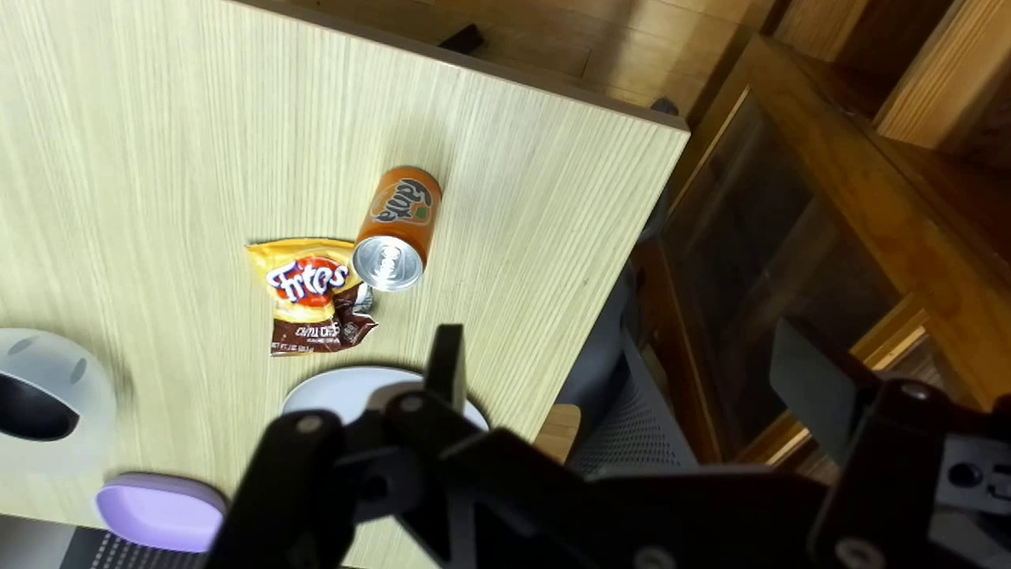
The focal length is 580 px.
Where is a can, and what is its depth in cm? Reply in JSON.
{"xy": [395, 235], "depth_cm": 43.3}
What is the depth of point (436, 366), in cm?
13.3
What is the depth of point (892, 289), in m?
0.576
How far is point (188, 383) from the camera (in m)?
0.708
